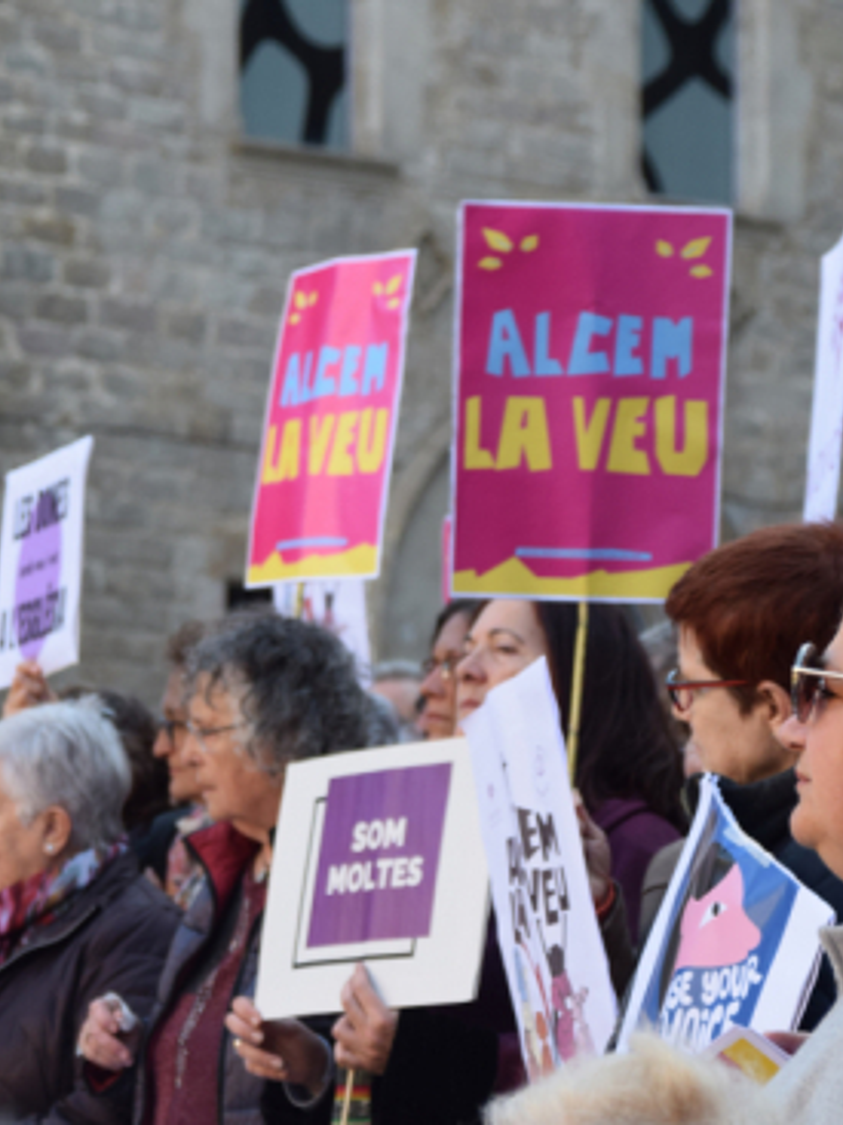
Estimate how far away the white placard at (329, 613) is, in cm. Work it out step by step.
Edges: (363, 579), (363, 681)
True size ≈ 30.0 cm
Size in pixels = 681 - 579 = 102 px
Focal length ≈ 2540 px
Distance = focal length * true size / size in pixels = 2540 * 30.0 / 102 = 747.1 cm
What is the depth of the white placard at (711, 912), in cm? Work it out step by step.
Edges: (709, 773), (616, 1052)
True size ≈ 35.0 cm
Size in pixels = sqrt((709 - 616)^2 + (1052 - 773)^2) = 294 px
Distance = focal length * true size / size in pixels = 2540 * 35.0 / 294 = 302.4 cm
